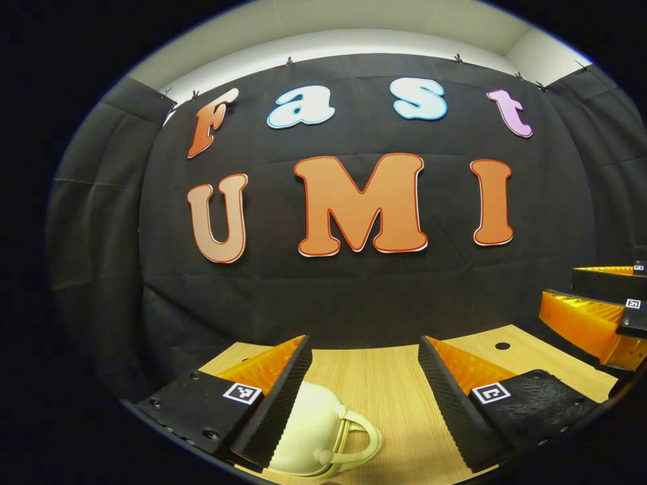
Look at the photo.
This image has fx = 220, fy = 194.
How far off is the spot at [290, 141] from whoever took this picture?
The spot at [290, 141] appears at a camera distance of 0.678 m.
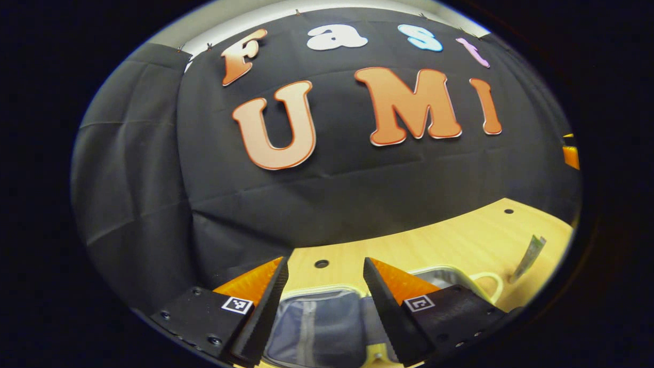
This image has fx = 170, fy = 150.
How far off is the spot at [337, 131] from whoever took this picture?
The spot at [337, 131] appears at a camera distance of 0.152 m.
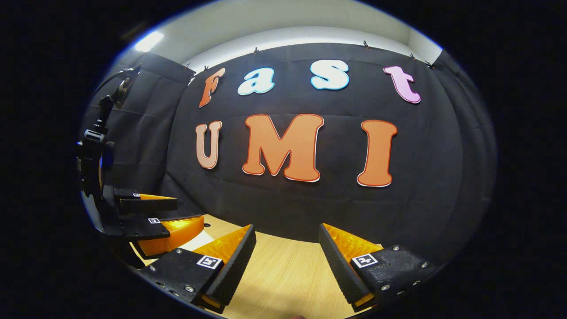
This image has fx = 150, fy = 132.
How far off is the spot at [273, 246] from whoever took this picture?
The spot at [273, 246] appears at a camera distance of 0.567 m.
